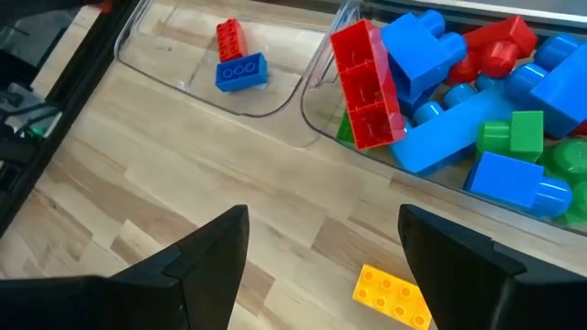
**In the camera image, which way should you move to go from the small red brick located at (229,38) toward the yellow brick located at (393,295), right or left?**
right

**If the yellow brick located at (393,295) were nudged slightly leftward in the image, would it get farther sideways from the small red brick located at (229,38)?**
no

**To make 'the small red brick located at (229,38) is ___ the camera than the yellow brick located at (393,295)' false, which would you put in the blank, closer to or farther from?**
closer to

